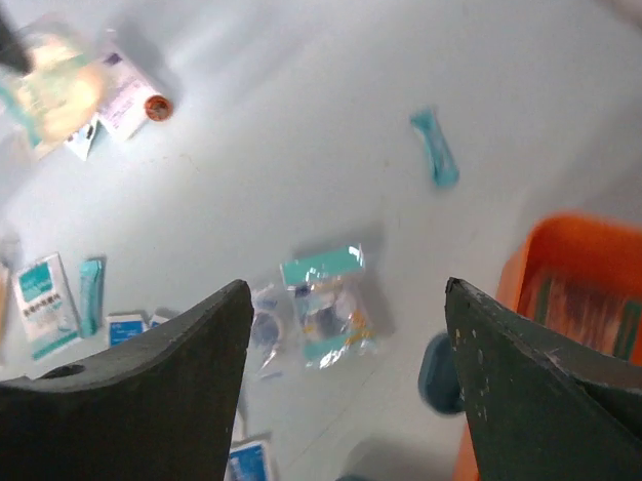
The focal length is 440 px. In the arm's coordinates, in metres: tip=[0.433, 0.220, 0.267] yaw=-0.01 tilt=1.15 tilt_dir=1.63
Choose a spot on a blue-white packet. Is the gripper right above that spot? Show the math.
Blue-white packet: at (47, 312)
Where the gripper would land: (391, 328)
Gap right in the picture: about -0.352 m
Gap up in the picture: about 0.017 m
Picture right, in the arm's axes = (cos(yaw), sin(yaw)) = (cos(-0.01), sin(-0.01)) = (1.000, -0.010)
Picture up, in the arm's axes = (-sin(yaw), cos(yaw)) = (0.010, 1.000)
Move = gap right * picture right + gap up * picture up = -0.352 * (1.000, -0.010) + 0.017 * (0.010, 1.000) = (-0.352, 0.021) m
Goal = tip + move = (0.433, 0.220) + (-0.352, 0.021) = (0.081, 0.241) m
Length of the move = sqrt((-0.352)^2 + 0.021^2) = 0.353 m
Lined up (within 0.02 m)? 0.353 >= 0.02, so no
